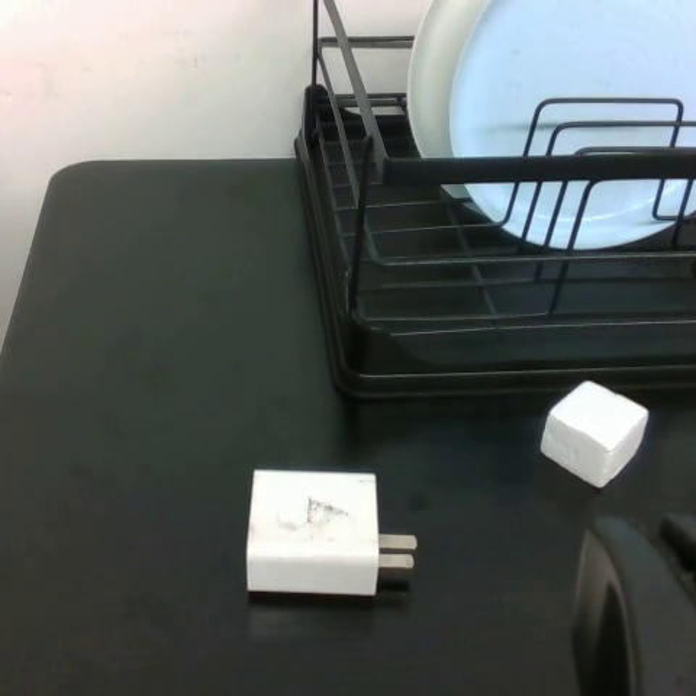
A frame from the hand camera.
**Question:** Measure the width of the white cube at pixel <592, 429> from the image. Use centimetres.
**Answer:** 4.7

**Question:** distance from camera to the rack at pixel <502, 364>? Use centimetres.
**Answer:** 46.9

